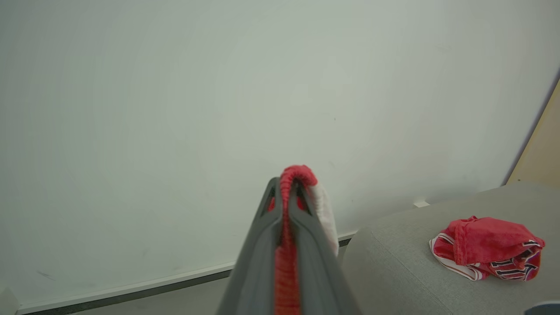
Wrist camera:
From the viewpoint of this photo, the point at x=337, y=185 is 816 millimeters away.
The camera is separated from the point at x=344, y=183 by 826 millimeters.
From where the picture was taken, the point at x=510, y=254 is about 393 millimeters away.
Seen from the camera, of the point at x=270, y=14 and the point at x=362, y=16 the further one is the point at x=362, y=16.
The distance between the lens and the point at x=83, y=297 is 618 millimeters.
The point at x=379, y=86 sits 700 millimeters from the camera.
distance from the point at x=379, y=86 to the point at x=270, y=14 is roughly 417 millimeters
